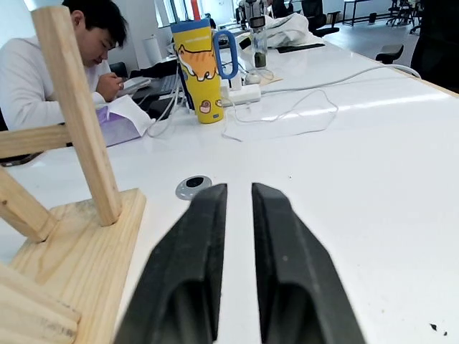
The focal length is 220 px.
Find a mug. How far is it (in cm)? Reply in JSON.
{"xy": [196, 49], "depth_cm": 45.8}
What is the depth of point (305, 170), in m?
0.333
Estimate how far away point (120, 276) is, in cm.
21.9
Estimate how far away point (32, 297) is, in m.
0.141
